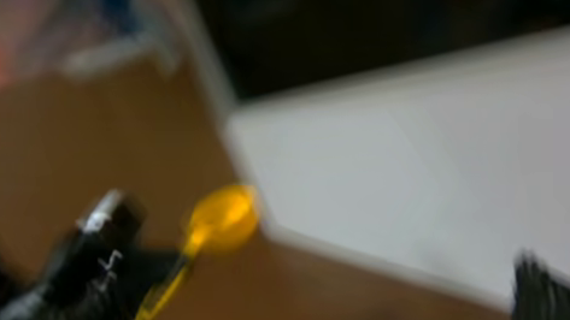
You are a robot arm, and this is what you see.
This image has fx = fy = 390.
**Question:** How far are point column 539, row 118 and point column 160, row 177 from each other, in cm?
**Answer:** 82.1 centimeters.

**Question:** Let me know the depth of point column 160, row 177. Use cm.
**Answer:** 98.6 centimeters.

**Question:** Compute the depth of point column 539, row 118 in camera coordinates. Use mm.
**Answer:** 423 millimeters.

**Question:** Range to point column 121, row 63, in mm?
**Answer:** 940 millimeters.

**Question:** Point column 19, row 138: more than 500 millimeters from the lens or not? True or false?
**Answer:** True.

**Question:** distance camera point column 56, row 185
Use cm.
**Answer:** 86.8 centimeters.

